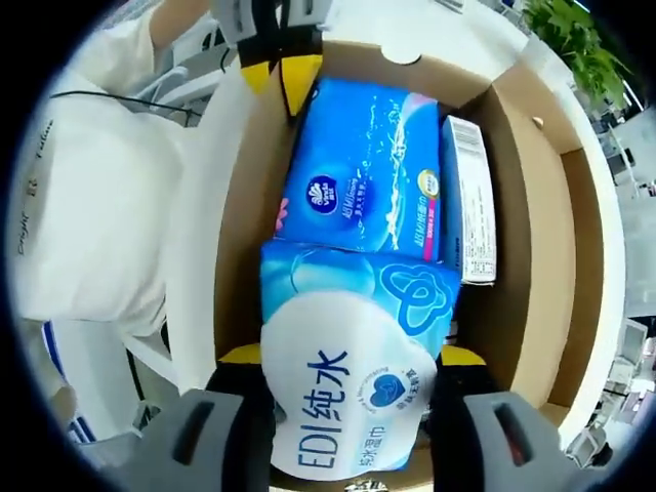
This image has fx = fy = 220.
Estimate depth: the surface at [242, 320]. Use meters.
0.102 meters
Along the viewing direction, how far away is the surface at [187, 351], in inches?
6.0 inches
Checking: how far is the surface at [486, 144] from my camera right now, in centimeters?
12.0 centimeters
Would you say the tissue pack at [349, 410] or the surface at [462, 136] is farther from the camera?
The surface at [462, 136]
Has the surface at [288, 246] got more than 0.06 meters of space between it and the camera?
Yes
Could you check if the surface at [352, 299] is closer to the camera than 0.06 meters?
No
